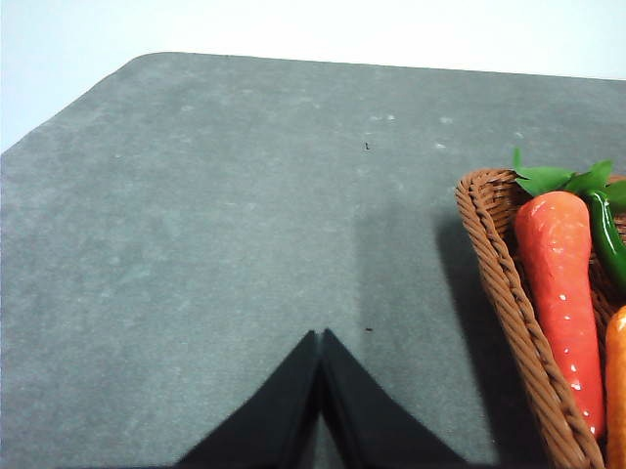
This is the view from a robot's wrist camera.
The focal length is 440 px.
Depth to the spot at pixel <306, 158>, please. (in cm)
about 45.0 cm
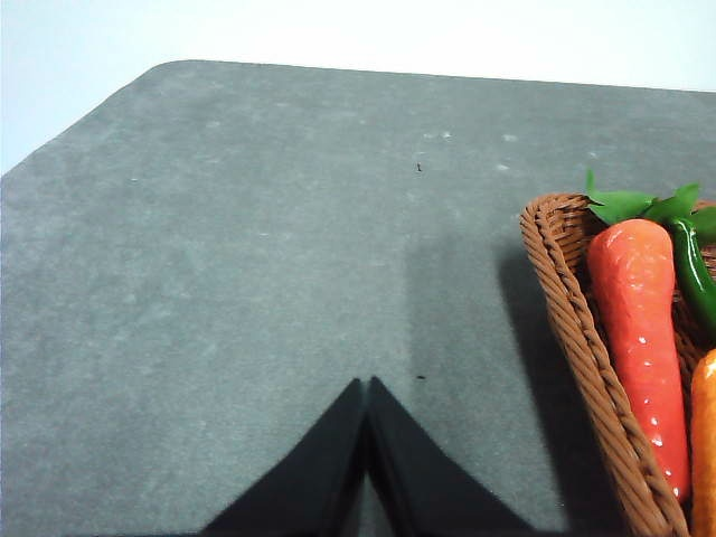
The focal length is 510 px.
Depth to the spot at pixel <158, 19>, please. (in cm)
about 68.4 cm
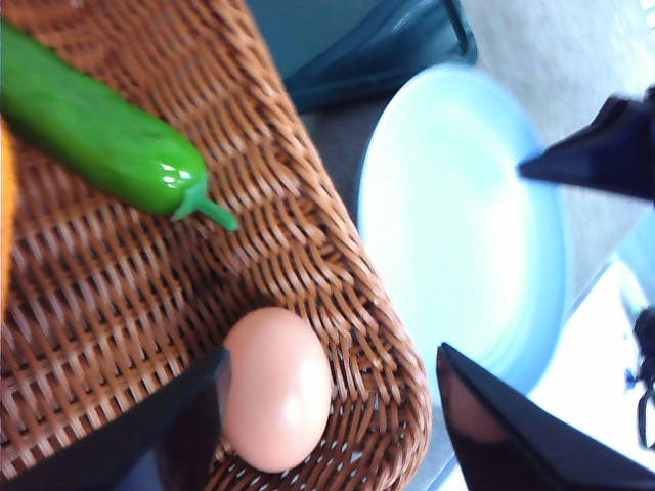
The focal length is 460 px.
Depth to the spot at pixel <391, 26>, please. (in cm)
about 32.7 cm
